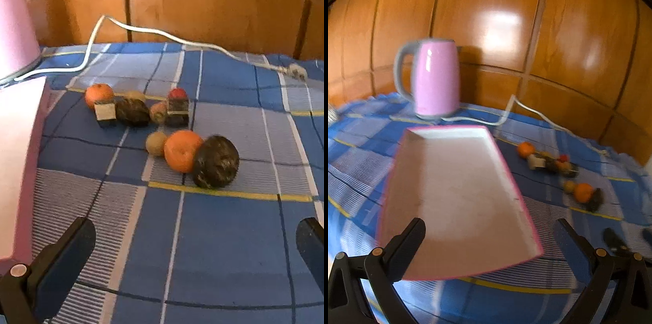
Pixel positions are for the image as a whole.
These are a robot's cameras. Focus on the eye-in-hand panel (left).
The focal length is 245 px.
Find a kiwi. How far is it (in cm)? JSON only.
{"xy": [155, 143], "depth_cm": 24.7}
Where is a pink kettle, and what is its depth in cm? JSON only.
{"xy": [2, 28], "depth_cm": 31.8}
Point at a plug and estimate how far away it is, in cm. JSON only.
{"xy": [296, 72], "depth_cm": 40.2}
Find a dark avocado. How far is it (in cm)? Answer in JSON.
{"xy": [215, 161], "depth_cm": 20.9}
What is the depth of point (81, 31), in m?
0.503
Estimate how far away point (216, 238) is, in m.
0.189
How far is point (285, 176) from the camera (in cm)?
24.7
